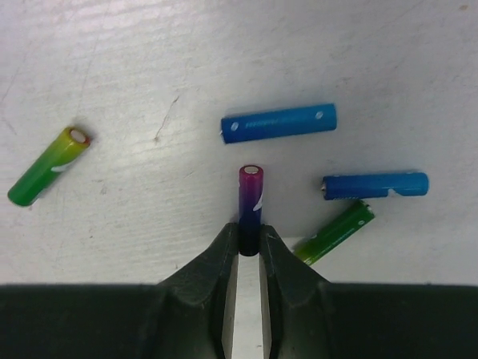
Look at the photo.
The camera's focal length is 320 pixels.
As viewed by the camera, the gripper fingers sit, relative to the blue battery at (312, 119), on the left.
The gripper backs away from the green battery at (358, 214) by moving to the left.
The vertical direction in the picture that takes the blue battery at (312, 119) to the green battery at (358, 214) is down.
